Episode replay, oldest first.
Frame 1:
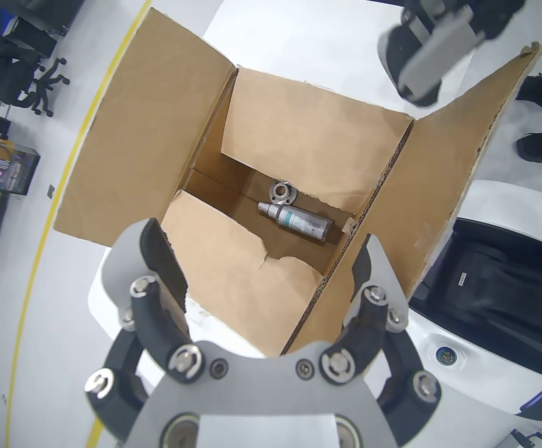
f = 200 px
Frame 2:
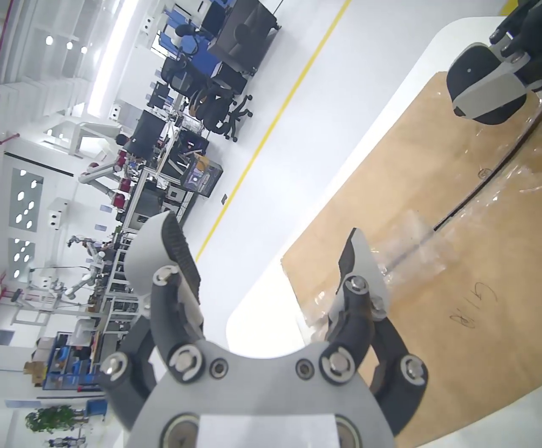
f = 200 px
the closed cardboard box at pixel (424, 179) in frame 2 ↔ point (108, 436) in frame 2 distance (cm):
615.4
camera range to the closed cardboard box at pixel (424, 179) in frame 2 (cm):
19.6
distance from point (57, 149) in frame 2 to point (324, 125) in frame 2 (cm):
742.8
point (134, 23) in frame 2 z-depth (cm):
417.8
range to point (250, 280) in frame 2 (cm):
165.9
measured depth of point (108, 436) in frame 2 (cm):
344.7
